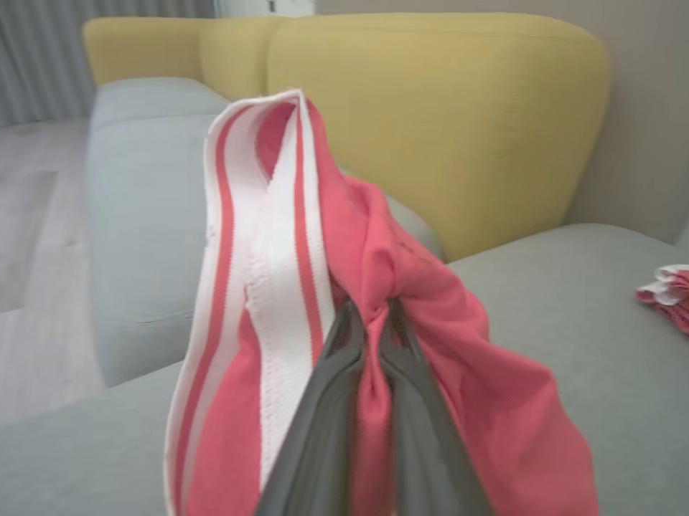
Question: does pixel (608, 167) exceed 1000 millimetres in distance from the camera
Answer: No.

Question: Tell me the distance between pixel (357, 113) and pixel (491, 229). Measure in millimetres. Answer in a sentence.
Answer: A string stretched from pixel (357, 113) to pixel (491, 229) would measure 452 millimetres.

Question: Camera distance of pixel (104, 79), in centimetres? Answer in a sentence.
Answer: The distance from the camera to pixel (104, 79) is 220.6 centimetres.

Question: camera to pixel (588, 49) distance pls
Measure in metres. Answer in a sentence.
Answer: The estimated depth of pixel (588, 49) from the camera is 0.560 metres.

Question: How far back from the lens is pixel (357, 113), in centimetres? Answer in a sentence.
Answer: The camera sees pixel (357, 113) at a depth of 88.0 centimetres.

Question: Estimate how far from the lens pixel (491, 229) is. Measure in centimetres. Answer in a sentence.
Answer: In this image, the depth of pixel (491, 229) is roughly 65.3 centimetres.

